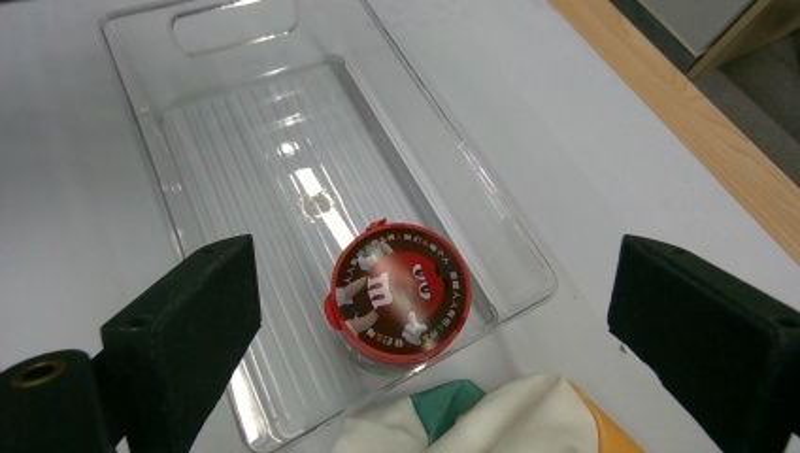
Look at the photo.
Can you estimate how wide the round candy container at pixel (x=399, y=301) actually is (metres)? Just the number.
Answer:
0.064
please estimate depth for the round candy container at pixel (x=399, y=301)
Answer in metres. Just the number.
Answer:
0.180
